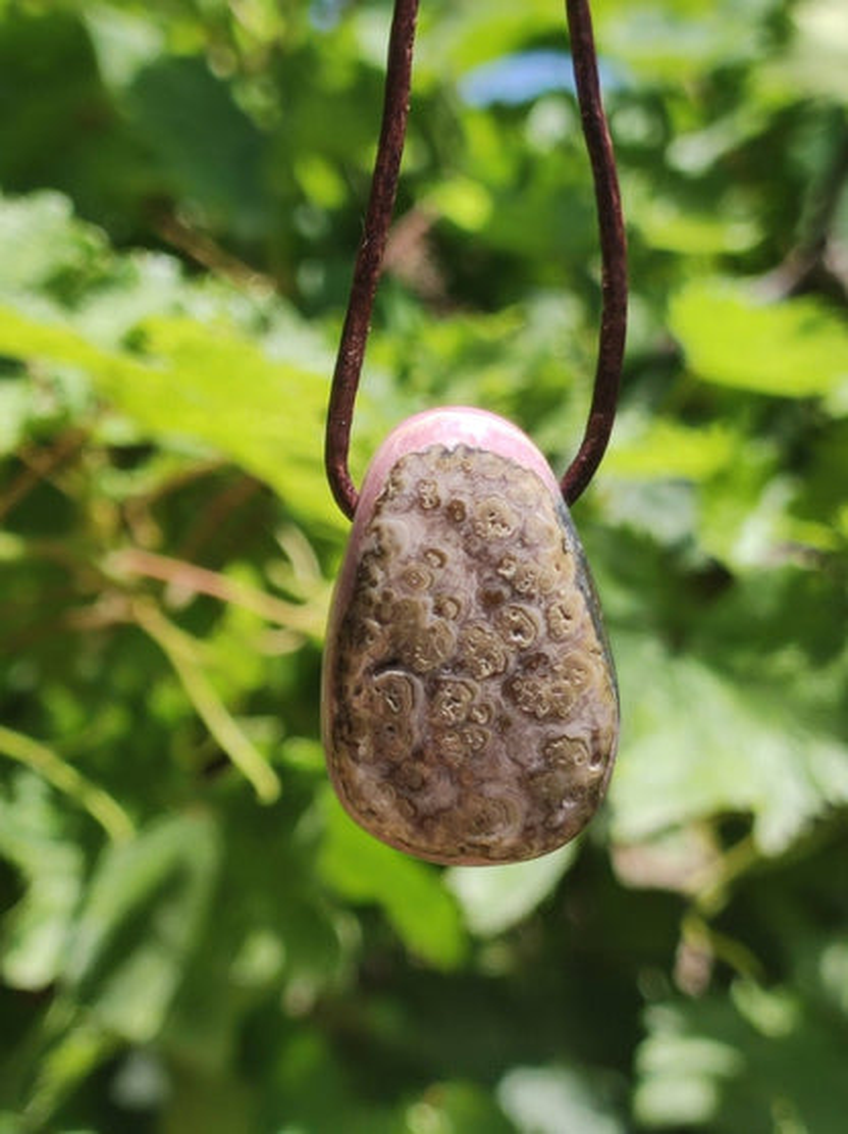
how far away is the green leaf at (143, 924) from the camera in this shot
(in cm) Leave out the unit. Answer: 58.7
